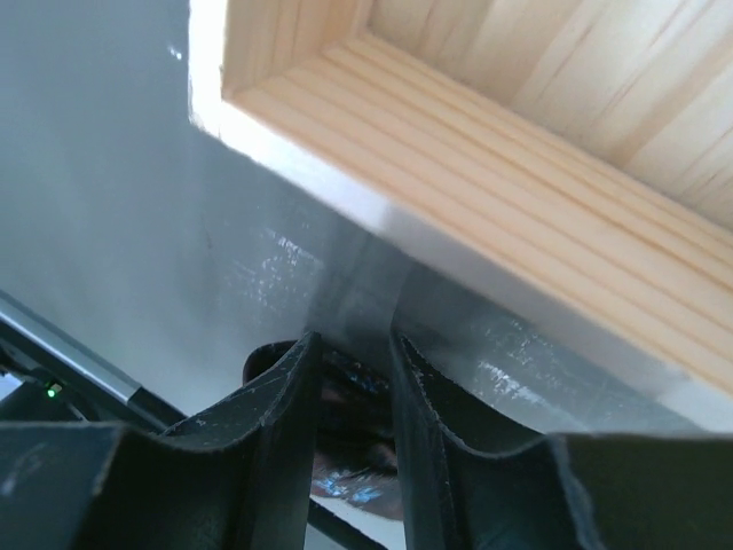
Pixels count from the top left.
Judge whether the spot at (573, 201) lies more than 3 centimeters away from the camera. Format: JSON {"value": true}
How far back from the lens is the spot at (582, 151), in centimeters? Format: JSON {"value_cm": 8.6}
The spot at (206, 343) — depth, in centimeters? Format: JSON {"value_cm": 21.1}
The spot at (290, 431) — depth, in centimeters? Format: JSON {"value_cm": 8.2}
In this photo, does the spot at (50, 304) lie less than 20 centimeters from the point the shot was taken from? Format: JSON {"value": false}
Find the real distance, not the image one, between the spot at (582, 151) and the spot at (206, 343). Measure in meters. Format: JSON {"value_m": 0.180}
